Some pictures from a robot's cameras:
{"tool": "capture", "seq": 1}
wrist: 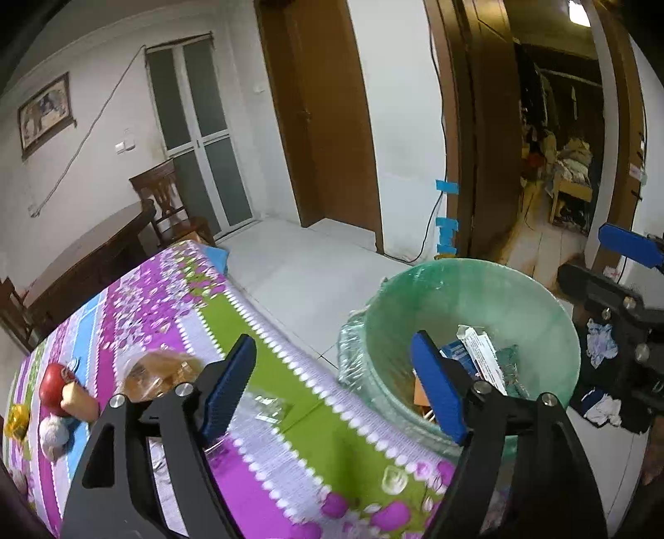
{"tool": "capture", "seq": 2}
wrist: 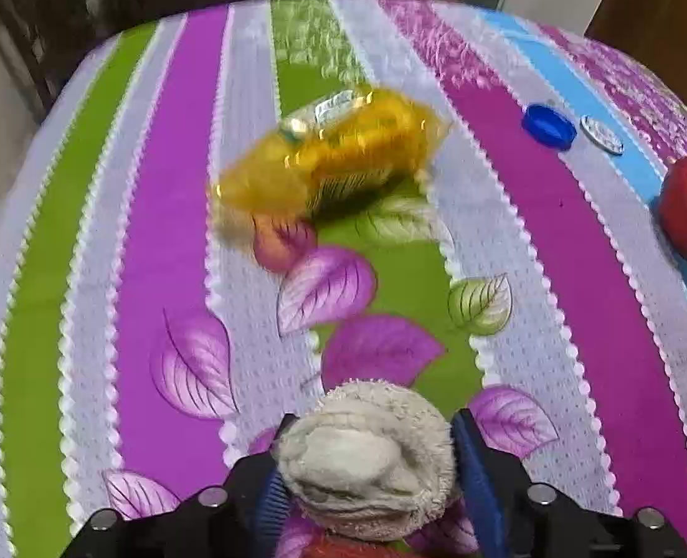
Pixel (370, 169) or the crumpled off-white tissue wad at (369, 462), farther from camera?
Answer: pixel (370, 169)
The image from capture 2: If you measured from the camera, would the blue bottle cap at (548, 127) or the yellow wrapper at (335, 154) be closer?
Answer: yellow wrapper
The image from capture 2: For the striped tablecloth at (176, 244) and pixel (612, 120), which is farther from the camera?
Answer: pixel (612, 120)
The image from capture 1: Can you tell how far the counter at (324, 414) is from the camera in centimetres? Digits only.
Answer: 17.1
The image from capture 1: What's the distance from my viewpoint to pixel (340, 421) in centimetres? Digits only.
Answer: 16.5
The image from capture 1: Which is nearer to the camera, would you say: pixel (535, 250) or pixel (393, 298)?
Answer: pixel (393, 298)
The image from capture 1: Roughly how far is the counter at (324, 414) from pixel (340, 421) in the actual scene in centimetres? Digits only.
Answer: 1.3
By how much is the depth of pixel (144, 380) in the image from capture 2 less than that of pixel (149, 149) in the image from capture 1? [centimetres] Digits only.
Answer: 140.8
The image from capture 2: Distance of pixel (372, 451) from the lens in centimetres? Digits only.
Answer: 8.8
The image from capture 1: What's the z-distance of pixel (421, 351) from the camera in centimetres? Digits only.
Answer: 10.6
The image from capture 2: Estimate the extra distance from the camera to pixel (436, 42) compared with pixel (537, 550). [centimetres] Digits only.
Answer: 23.8
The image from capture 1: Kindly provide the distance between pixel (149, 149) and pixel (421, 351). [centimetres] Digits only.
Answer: 242.6
